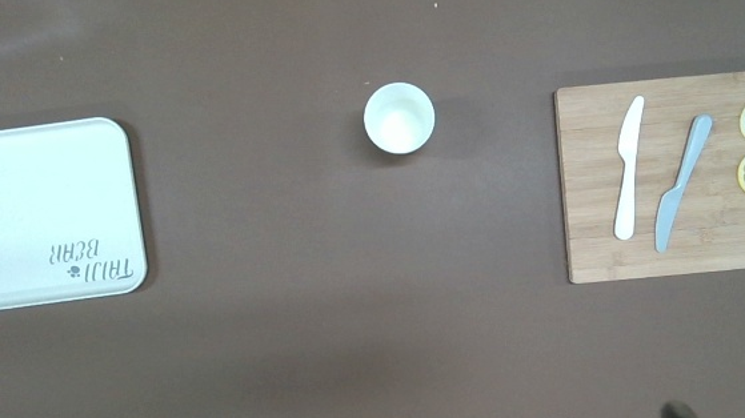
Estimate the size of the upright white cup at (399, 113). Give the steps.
Real size ~ 7.9 cm
Opposite edges: (399, 83), (399, 155)
Apparent size = 155 - 83 = 72 px
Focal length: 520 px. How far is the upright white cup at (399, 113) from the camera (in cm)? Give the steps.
Depth = focal length * real size / apparent size = 520 * 7.9 / 72 = 57.1 cm
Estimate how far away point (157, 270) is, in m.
0.646
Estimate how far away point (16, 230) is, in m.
0.643
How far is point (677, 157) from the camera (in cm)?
62.0
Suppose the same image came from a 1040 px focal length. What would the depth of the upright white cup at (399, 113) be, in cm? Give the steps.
Depth = focal length * real size / apparent size = 1040 * 7.9 / 72 = 114.1 cm
